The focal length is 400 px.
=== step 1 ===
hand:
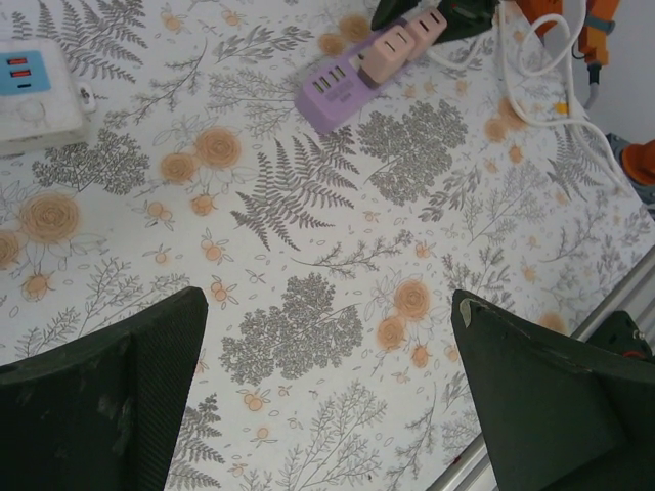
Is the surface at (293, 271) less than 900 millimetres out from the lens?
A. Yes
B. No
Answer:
A. Yes
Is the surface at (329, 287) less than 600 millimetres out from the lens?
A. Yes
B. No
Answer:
A. Yes
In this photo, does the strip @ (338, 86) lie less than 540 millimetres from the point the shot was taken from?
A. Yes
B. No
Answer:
A. Yes
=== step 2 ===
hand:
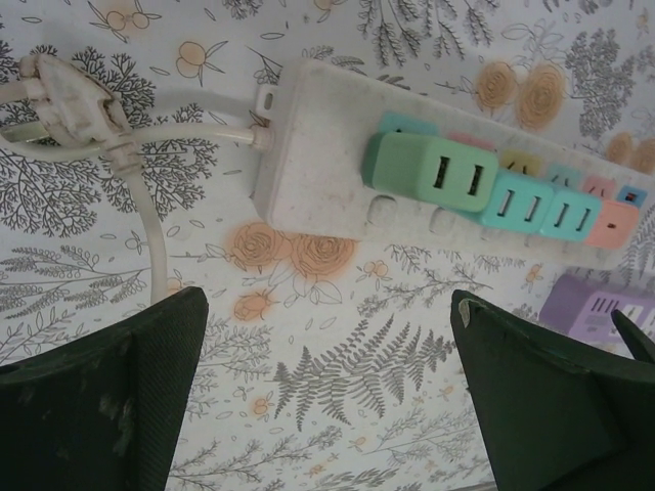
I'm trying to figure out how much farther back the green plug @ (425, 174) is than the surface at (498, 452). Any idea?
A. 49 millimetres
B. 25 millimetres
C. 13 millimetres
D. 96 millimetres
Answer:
A. 49 millimetres
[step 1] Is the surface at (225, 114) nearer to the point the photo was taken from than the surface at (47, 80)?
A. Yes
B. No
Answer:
B. No
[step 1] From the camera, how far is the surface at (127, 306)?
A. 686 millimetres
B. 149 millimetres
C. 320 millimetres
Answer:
C. 320 millimetres
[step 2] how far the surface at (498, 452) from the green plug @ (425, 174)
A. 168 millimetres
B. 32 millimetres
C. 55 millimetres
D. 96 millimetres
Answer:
D. 96 millimetres
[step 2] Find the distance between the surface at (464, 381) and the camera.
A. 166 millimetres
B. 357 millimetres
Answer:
B. 357 millimetres
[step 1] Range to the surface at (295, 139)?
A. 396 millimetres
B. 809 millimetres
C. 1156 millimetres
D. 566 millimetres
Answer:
A. 396 millimetres
